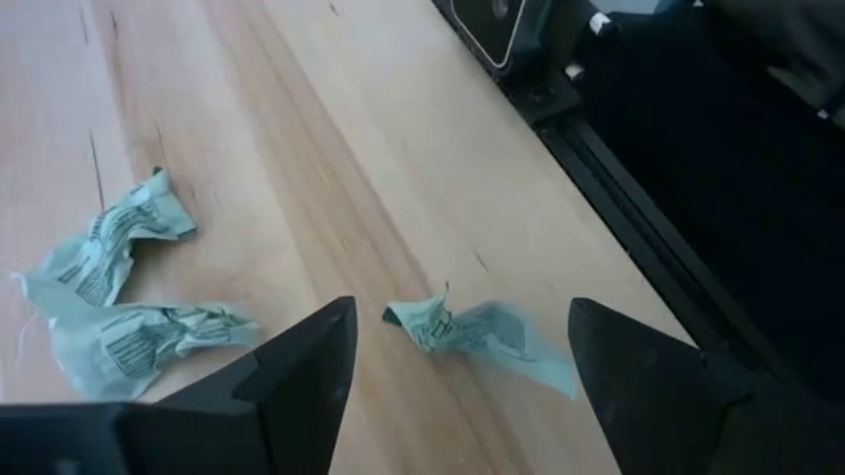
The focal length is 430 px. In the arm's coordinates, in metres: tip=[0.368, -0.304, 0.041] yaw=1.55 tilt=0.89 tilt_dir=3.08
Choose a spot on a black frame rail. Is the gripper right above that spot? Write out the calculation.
Black frame rail: at (615, 180)
Spot straight below the gripper: (458, 337)
Gap right in the image ≈ 0.060 m
Gap up in the image ≈ 0.059 m
Image right, in the arm's axes = (cos(yaw), sin(yaw)) = (cos(1.55), sin(1.55)) = (0.021, 1.000)
Image up, in the arm's axes = (-sin(yaw), cos(yaw)) = (-1.000, 0.021)
Move = gap right · image right + gap up · image up = 0.060 · (0.021, 1.000) + 0.059 · (-1.000, 0.021) = (-0.058, 0.061) m
Goal = tip + move = (0.368, -0.304) + (-0.058, 0.061) = (0.310, -0.243) m
Length of the move = √((-0.058)² + 0.061²) = 0.084 m
Lined up (within 0.02 m)? 0.084 ≥ 0.02, so no
